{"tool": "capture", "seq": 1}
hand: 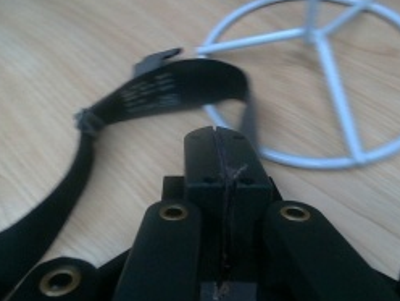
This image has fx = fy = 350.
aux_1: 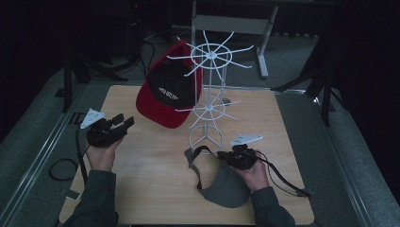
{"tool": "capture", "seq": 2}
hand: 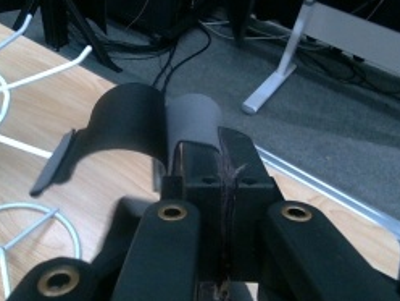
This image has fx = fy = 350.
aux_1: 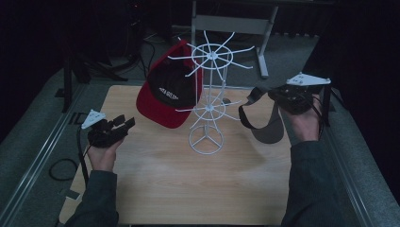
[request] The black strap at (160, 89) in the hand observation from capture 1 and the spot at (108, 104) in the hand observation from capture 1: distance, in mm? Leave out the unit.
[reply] 32
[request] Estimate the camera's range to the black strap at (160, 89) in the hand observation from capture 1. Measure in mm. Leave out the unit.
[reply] 204
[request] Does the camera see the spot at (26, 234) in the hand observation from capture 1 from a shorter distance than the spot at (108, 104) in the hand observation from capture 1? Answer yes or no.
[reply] Yes.
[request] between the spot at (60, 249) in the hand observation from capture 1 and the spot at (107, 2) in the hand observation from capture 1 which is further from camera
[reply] spot at (107, 2) in the hand observation from capture 1
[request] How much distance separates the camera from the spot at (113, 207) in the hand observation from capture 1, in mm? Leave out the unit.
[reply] 185
